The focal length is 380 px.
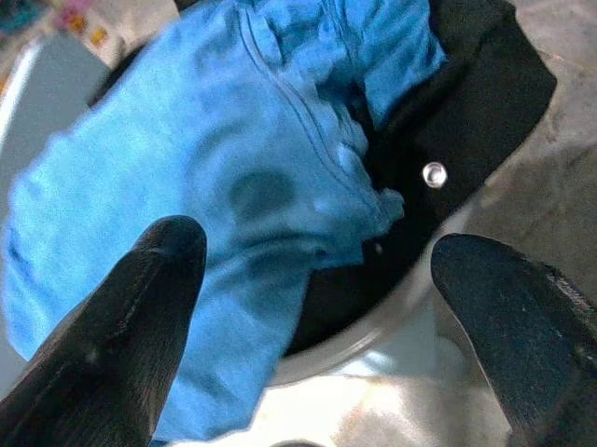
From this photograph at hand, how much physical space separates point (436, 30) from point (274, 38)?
0.10m

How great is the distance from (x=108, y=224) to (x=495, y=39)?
0.767ft

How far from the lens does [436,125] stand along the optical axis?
8.44 inches

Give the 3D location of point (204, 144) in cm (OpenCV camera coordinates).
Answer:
(-4.4, -3.5, 17.0)

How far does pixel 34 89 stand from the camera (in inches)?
14.00

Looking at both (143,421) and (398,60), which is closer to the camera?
(143,421)

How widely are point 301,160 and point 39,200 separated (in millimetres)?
135

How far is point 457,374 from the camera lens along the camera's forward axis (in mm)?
639

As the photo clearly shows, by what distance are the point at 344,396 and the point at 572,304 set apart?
27.58 inches

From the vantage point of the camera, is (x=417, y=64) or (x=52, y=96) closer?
(x=417, y=64)

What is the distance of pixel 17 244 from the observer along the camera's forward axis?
193 millimetres

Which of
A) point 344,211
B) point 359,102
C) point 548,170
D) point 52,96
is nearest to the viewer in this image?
point 344,211

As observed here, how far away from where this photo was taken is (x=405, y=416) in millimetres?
646

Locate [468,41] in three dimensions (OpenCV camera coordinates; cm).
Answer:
(9.6, -10.7, 22.1)

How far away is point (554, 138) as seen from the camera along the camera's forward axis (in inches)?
28.29

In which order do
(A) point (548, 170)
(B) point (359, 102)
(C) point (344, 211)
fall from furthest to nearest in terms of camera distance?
(A) point (548, 170)
(B) point (359, 102)
(C) point (344, 211)

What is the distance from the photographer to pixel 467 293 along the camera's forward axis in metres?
0.09

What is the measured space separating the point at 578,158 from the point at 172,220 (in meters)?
0.81

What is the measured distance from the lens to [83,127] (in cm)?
19.5

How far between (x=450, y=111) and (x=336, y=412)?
2.065 feet

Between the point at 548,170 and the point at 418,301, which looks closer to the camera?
the point at 418,301

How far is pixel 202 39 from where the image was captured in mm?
210

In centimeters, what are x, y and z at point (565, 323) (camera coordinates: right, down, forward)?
(4.2, 1.6, 6.1)
